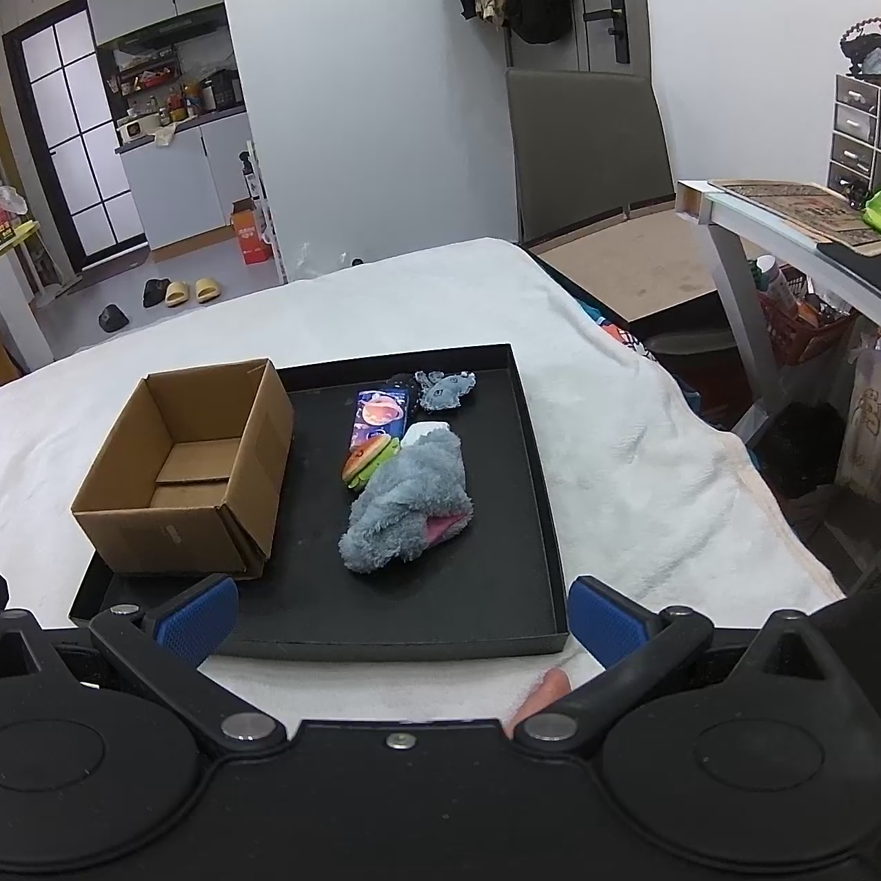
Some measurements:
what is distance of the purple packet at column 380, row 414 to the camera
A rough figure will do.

~50 cm

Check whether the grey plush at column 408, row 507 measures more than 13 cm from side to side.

Nope

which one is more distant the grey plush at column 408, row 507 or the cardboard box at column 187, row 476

The cardboard box

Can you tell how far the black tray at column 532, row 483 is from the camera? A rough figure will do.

~45 cm

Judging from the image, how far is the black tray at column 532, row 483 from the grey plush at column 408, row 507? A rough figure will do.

~14 cm

